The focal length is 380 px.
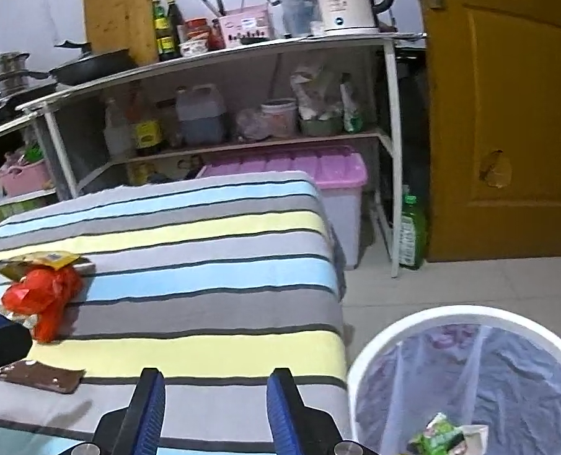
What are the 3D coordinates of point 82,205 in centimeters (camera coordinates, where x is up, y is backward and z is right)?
(4.6, -58.3, -32.9)

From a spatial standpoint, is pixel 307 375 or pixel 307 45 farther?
pixel 307 45

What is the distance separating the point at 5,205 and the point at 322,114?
119.6cm

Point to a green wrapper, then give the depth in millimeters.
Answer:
[441,439], 340 millimeters

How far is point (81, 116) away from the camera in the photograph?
3.920 feet

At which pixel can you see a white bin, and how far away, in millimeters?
(479, 415), 356 millimeters

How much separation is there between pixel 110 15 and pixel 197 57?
2.061 feet

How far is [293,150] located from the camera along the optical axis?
4.437ft

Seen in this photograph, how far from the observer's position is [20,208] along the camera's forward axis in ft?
3.843

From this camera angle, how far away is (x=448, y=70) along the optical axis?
3.079ft

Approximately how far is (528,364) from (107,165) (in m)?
1.380

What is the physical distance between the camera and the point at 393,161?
1009 mm

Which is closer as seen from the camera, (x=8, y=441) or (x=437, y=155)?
(x=8, y=441)

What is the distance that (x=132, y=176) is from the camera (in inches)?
56.40

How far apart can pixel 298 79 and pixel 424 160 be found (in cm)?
45.7

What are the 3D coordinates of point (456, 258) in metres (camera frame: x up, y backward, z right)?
(-0.084, -1.199, 0.601)

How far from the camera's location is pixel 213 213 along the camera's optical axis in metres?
0.488

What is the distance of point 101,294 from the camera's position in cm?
34.9

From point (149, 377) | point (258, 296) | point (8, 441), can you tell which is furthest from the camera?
point (258, 296)
